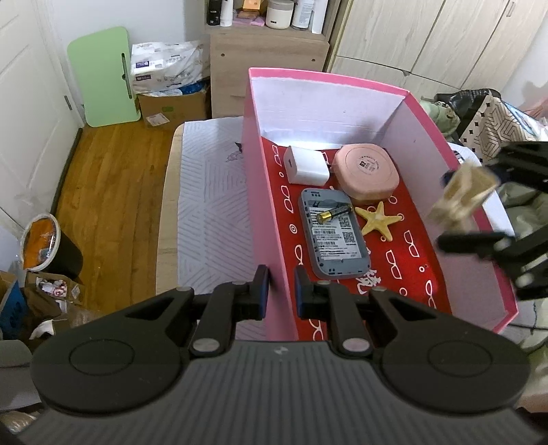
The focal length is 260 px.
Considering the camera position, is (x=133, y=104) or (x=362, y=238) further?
(x=133, y=104)

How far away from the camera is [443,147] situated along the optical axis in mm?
238

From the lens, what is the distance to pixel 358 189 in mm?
270

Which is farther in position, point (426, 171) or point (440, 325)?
point (426, 171)

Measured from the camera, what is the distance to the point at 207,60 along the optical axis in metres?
0.969

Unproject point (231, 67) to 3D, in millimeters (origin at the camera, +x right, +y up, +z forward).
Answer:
(-186, 559, 885)

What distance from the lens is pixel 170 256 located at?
23.8cm

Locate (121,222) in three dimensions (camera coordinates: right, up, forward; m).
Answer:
(-0.695, -0.057, 0.977)

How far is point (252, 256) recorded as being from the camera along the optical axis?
24.6 cm

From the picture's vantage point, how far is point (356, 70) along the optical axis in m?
0.920

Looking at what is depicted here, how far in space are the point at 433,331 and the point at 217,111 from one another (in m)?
1.168

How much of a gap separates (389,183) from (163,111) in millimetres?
1215

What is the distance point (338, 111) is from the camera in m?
0.295

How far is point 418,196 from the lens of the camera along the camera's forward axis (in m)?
0.288

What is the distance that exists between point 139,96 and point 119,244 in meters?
0.712

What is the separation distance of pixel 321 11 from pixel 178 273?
1013mm

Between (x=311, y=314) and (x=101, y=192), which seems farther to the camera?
(x=101, y=192)
